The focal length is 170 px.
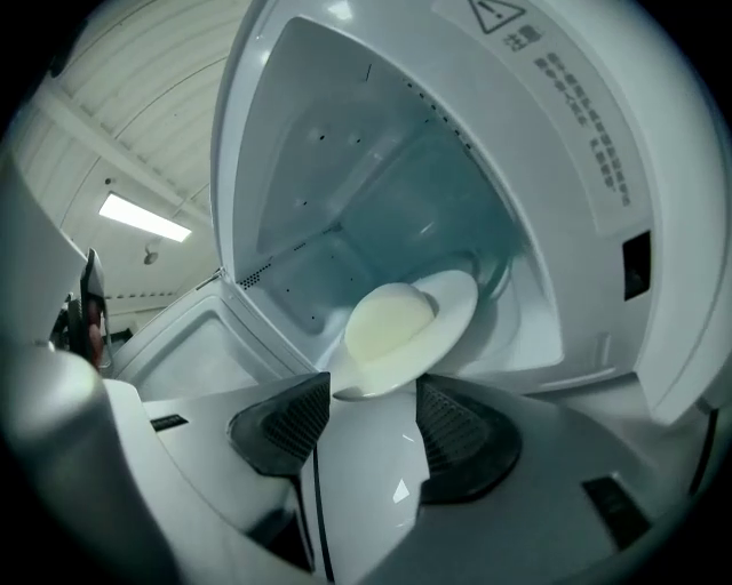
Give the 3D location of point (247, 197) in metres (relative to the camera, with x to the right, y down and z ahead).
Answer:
(-0.090, -0.071, 0.104)

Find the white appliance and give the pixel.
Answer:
(344, 161)

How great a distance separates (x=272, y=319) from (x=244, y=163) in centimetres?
21.0

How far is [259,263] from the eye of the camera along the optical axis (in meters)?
0.226

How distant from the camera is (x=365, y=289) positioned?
37.1 centimetres

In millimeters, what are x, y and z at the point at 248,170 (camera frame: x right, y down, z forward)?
(-76, -76, 83)

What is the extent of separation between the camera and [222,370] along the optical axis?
0.573 feet

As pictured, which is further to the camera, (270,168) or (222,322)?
(222,322)

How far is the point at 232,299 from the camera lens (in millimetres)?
211

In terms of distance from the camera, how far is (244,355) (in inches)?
7.83

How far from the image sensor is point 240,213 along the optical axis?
0.113 meters

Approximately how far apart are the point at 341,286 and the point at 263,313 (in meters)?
0.157

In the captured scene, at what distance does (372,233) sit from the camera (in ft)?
1.143

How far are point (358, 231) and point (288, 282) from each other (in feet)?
0.610

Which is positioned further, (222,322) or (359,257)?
(359,257)

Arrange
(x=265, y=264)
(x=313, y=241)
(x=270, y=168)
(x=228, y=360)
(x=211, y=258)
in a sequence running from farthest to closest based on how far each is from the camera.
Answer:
1. (x=211, y=258)
2. (x=313, y=241)
3. (x=265, y=264)
4. (x=228, y=360)
5. (x=270, y=168)

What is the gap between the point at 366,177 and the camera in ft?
0.884

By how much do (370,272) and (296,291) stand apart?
0.563 feet
